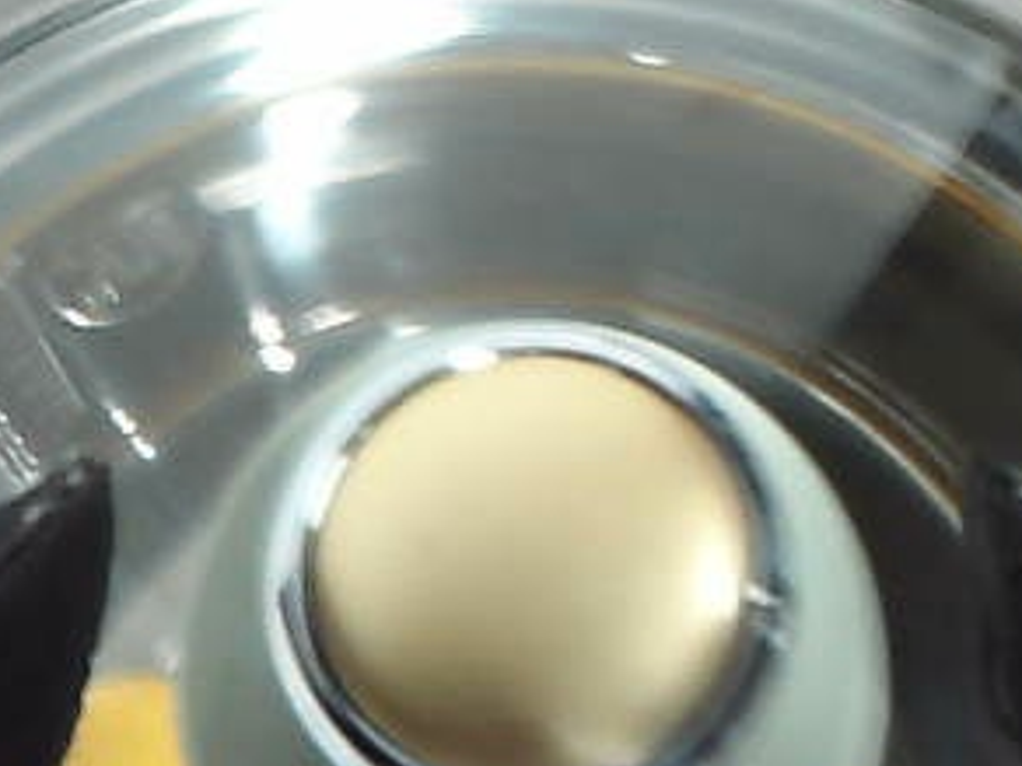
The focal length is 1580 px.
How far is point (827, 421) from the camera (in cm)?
28.8
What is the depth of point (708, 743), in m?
0.134
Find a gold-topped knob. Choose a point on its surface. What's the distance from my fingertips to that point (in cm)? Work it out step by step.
Where the fingertips would meet: at (539, 504), depth: about 13.3 cm
Gold-topped knob: at (533, 550), depth: about 14.1 cm
Ahead = object depth - fingertip depth = 14.1 - 13.3 = 0.8 cm
Right of the fingertips: about 0.0 cm
Down from the fingertips: about 0.6 cm
Distance = sqrt(ahead^2 + right^2 + down^2) = sqrt(0.8^2 + 0.0^2 + 0.6^2) = 1.0 cm
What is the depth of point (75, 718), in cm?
12.2
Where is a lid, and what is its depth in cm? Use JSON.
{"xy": [323, 138], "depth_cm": 24.7}
